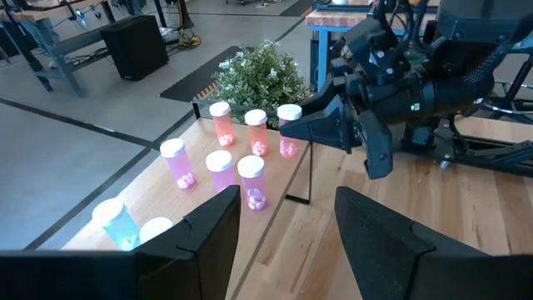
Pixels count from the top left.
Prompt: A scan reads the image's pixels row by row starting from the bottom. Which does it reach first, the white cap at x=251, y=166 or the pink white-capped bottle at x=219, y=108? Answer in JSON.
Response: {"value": "the white cap"}

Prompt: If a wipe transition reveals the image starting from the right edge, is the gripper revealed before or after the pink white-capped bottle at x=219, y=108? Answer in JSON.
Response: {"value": "before"}

